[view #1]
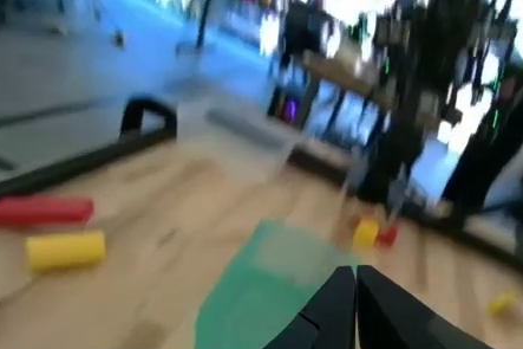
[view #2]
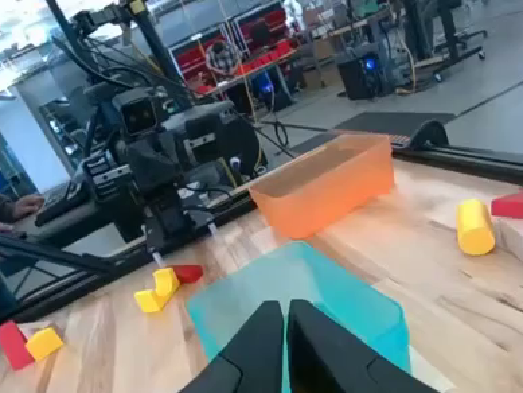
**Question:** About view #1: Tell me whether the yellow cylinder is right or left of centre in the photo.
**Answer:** Left.

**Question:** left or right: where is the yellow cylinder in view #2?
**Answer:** Right.

